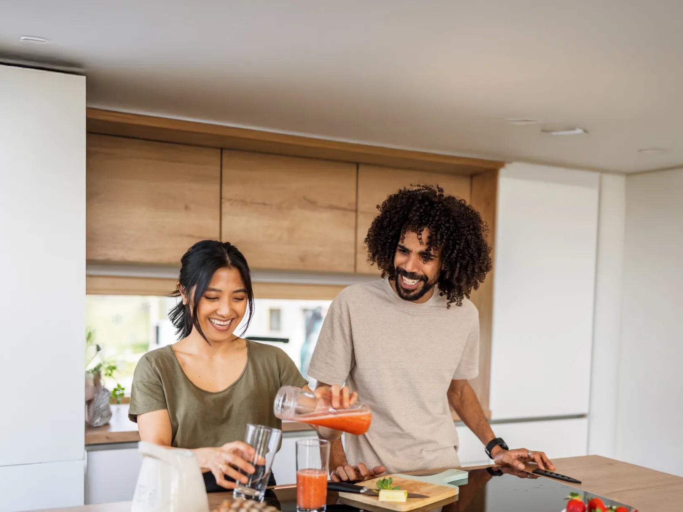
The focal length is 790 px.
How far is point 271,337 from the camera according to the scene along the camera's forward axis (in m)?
4.46

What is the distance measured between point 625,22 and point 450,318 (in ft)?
3.13

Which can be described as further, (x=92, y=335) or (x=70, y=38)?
(x=92, y=335)

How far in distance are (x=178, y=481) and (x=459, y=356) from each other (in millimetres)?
1133

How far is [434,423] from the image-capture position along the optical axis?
7.24 ft

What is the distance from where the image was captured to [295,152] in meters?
4.07

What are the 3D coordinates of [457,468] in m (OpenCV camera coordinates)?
(0.31, 0.56, 2.08)

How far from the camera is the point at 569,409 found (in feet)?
15.4

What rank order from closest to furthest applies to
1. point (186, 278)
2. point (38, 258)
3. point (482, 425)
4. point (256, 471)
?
point (256, 471) < point (186, 278) < point (482, 425) < point (38, 258)

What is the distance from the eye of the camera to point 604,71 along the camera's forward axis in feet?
8.55

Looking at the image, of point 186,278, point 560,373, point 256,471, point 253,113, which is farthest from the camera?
point 560,373

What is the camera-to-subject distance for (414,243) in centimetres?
222

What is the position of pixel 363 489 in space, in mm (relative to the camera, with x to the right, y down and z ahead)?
(48, 501, 1705)

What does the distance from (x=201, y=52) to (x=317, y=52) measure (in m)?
0.37

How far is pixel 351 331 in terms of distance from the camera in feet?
7.29

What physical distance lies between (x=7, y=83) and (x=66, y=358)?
983 millimetres

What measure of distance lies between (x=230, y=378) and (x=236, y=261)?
29 centimetres

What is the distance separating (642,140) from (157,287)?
2.47 m

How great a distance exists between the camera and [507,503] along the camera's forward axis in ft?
5.66

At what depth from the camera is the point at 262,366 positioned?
2009mm

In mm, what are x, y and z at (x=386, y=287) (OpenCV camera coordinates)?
(135, 93, 2322)

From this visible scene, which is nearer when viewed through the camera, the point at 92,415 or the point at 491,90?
the point at 491,90
